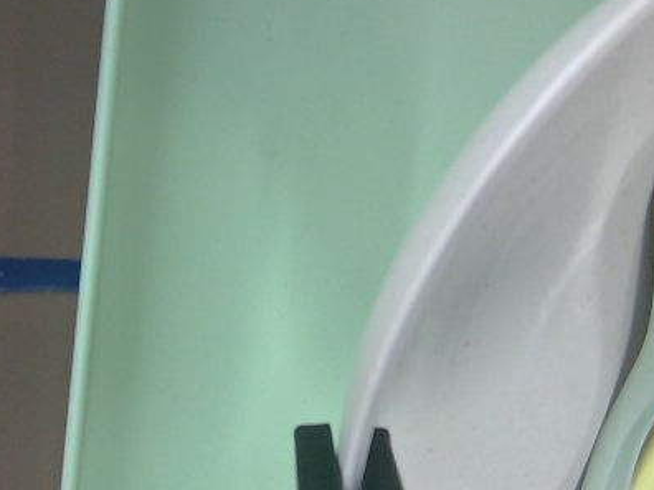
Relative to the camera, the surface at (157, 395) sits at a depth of 0.239 metres.
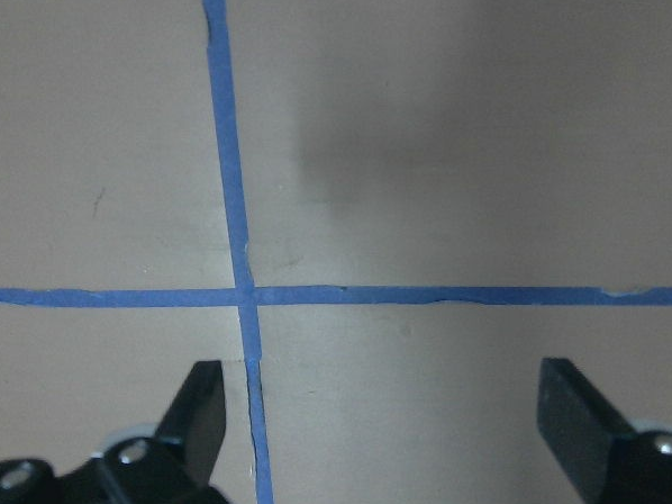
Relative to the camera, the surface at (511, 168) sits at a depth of 0.239 metres.
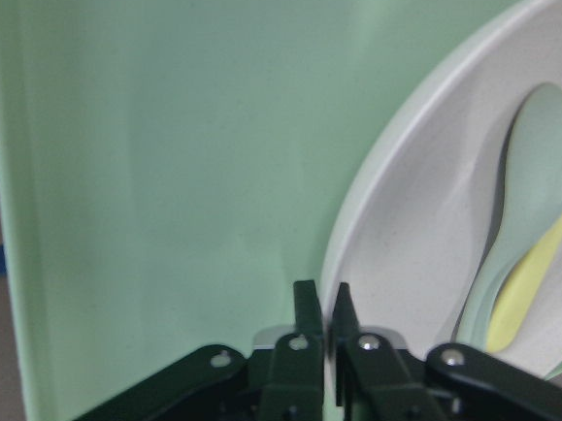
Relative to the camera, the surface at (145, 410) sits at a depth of 0.090 metres.
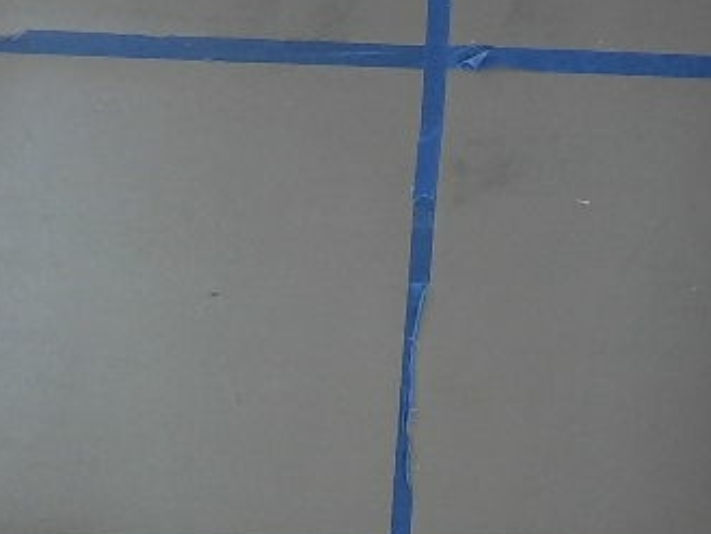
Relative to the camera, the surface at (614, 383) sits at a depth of 0.478 metres.
